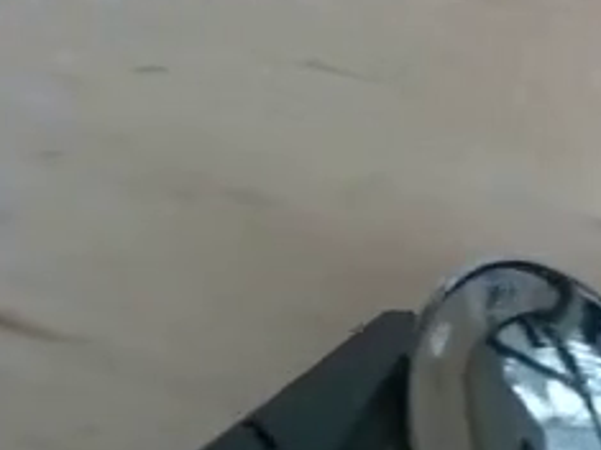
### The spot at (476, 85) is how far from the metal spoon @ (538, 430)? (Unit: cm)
Close to 4.7 cm.

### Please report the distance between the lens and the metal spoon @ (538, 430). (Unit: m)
0.094 m, roughly.

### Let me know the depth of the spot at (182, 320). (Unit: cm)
Maybe 11.1 cm.

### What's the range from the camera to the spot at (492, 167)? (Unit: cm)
About 11.2 cm.

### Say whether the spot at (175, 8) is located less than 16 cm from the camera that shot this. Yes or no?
Yes.

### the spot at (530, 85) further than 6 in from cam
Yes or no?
No.

